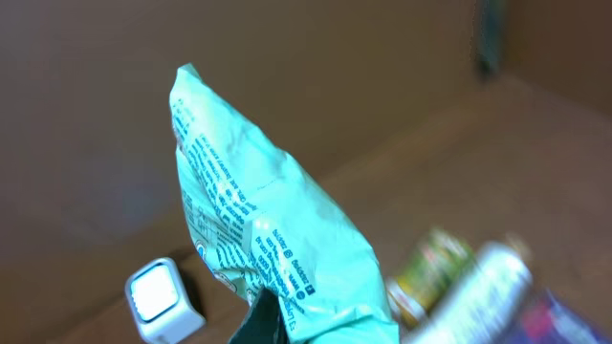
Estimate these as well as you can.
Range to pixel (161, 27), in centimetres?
39.0 centimetres from the camera.
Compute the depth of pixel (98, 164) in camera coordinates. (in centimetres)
Maybe 46.1 centimetres.
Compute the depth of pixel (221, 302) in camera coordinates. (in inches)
Approximately 21.8 inches.
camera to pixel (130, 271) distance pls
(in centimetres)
Pixel (130, 271) sits about 62.2 centimetres away.
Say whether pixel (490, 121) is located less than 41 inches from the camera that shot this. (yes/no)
Yes
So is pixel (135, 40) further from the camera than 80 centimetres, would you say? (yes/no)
No
